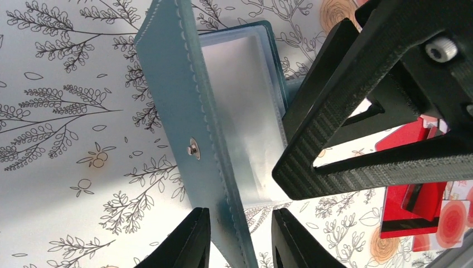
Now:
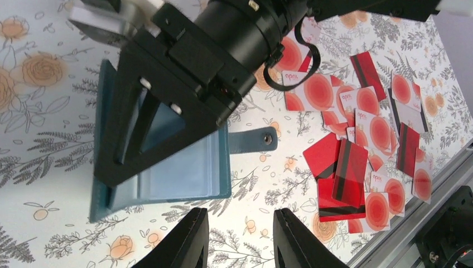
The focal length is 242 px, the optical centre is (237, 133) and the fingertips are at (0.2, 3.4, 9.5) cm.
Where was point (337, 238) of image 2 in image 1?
[396, 257]
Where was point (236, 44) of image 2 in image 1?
out of view
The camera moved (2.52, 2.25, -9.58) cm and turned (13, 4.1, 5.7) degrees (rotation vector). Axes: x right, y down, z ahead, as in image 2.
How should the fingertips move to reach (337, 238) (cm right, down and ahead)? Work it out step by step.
Same point in image 1: (396, 257)
Lens distortion: small
Corrected for the turn = (396, 257) rotated by (-13, -4.1, -5.7) degrees = (409, 309)
Shift in x = 409 - 337 = 72 px
Pixels from centre = 409 - 237 = 172 px
Depth = (focal length · move right - pixels from centre · move ahead) / shift = (242 · 2.52 - 172 · (-9.58)) / 72 = (609.84 - (-1647.76)) / 72 = 2257.6 / 72 = 31.4 cm
Right of the camera = (x - centre x) · depth / focal length = (337 - 237) · 31.4 / 242 = 13.0 cm
Down from the camera = (y - centre y) · depth / focal length = (238 - 133) · 31.4 / 242 = 13.6 cm
Offset = (right, down, depth) - fingertips = (13.0, 13.6, 31.4) - (0.2, 3.4, 9.5) = (12.8, 10.2, 21.9) cm
Is that point where the fingertips would close? no
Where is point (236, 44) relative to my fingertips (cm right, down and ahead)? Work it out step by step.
Same point in image 1: out of view, so can't triangulate
Depth by eye ≈ 14.8 cm
Right of the camera = (x - centre x) · depth / focal length = (236 - 237) · 14.8 / 242 = -0.1 cm
Down from the camera = (y - centre y) · depth / focal length = (44 - 133) · 14.8 / 242 = -5.4 cm
Offset = (right, down, depth) - fingertips = (-0.1, -5.4, 14.8) - (0.2, 3.4, 9.5) = (-0.3, -8.8, 5.3) cm
Is that point where the fingertips would close? no
